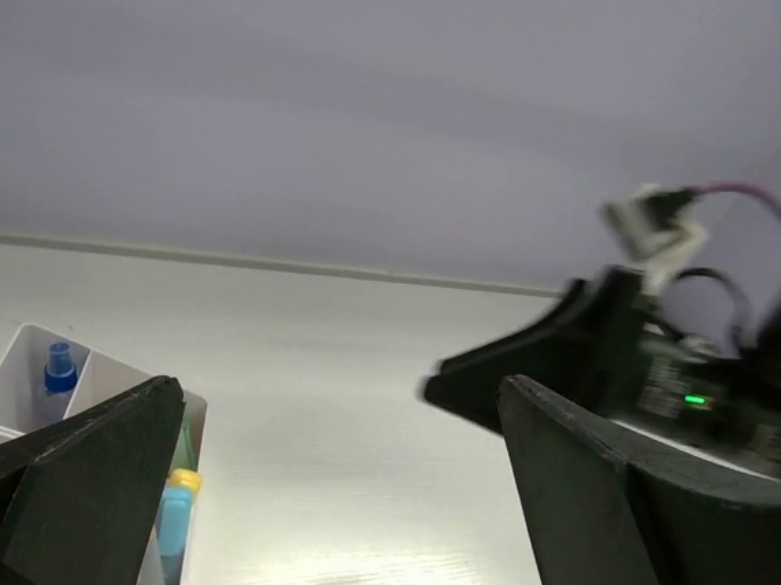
Prompt: Is the yellow eraser sitting left or right of the fingertips? Reply in plain English.
Response: Left, I think.

Prompt: Is the white divided box at <14, 388> sitting left or right of the fingertips? Reply in plain English.
Response: Left, I think.

Prompt: how far in front of the tool tip is the yellow eraser, along the approach
[mm] Reply in plain English.
Response: Roughly 79 mm ahead of the tips.

Prompt: Please estimate how far the white divided box at <14, 388> lies ahead of the gripper tips along its pointing axis. [mm] Reply in plain English.
Response: About 125 mm.

